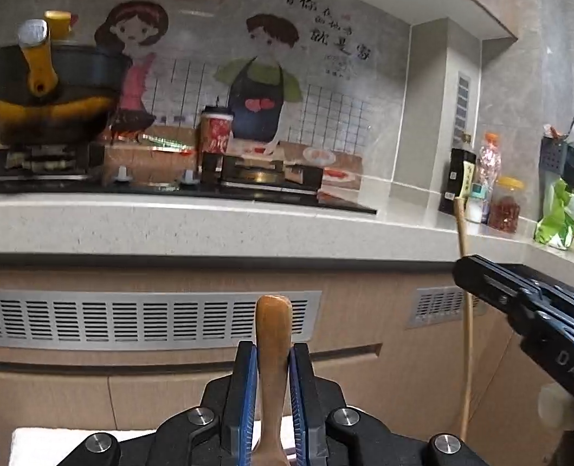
The depth of point (64, 383) is 13.3 in.
Measured from the camera, the closer of point (57, 298) and point (393, 323) is point (57, 298).
Looking through the camera, point (256, 256) is about 15.9 in away.
In this image, the depth of point (152, 356) is roughly 14.9 in.
Point (57, 298) and point (330, 376) are 16.8 in apart.
A straight line from point (64, 383) to point (256, 256) would be 12.4 in long.
The z-distance from the camera to point (229, 217) is 13.8 in.
